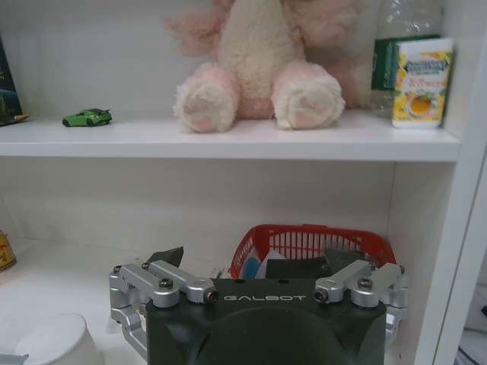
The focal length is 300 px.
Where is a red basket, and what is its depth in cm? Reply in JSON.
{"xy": [297, 242], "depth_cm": 59.0}
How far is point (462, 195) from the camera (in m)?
0.261
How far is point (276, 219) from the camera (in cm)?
59.9
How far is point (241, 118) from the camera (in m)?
0.403
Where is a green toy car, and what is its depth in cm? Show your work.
Position in the image: (90, 117)
Opposite edges: (65, 117), (111, 117)
Span in pixels = 111 - 65 = 46 px
True span ≈ 7.0 cm
Depth = focal length × true span / span in pixels = 300 × 7.0 / 46 = 45.7 cm
